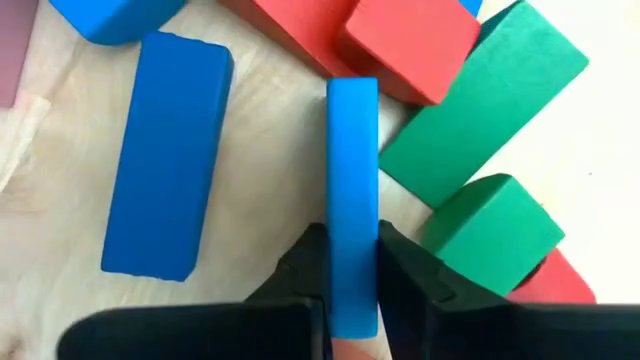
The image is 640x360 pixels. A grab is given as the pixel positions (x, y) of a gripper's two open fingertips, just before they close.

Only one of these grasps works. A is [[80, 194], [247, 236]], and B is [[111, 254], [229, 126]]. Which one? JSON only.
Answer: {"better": "A", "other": "finger_hits_object"}

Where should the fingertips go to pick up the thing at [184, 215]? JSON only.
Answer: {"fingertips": [[98, 143], [251, 173]]}

